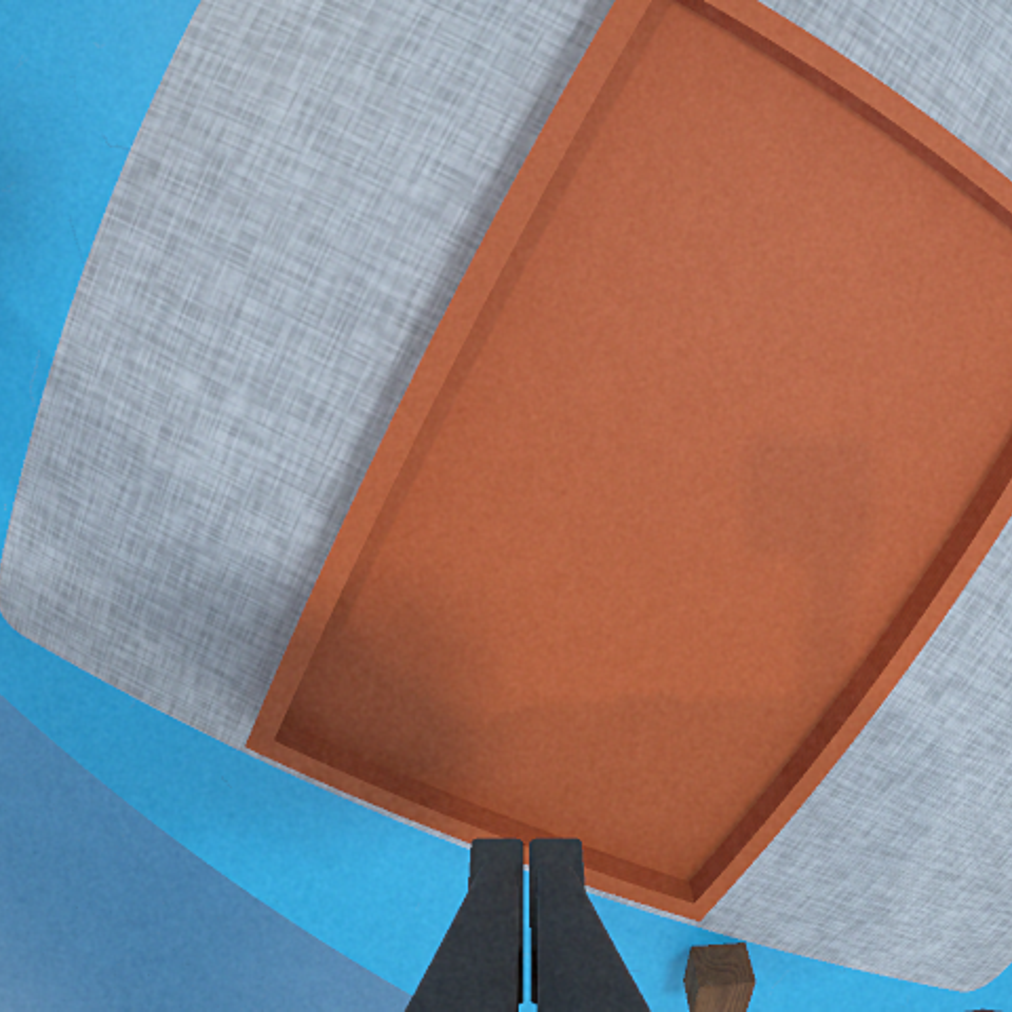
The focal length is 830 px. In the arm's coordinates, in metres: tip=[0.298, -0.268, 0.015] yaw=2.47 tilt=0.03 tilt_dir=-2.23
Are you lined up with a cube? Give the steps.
Cube: at (719, 979)
Going straight down, the gripper lands at: (525, 597)
Offset right in the picture ≈ 0.075 m
Offset up in the picture ≈ -0.163 m
Picture right, in the arm's axes = (cos(yaw), sin(yaw)) = (cos(2.47), sin(2.47)) = (-0.783, 0.622)
Picture up, in the arm's axes = (-sin(yaw), cos(yaw)) = (-0.622, -0.783)
Move = offset right × picture right + offset up × picture up = 0.075 × (-0.783, 0.622) + (-0.163) × (-0.622, -0.783) = (0.043, 0.174) m
Goal = tip + move = (0.298, -0.268) + (0.043, 0.174) = (0.341, -0.094) m
Length of the move = √(0.043² + 0.174²) = 0.179 m
Lined up (within 0.02 m)? 0.179 ≥ 0.02, so no
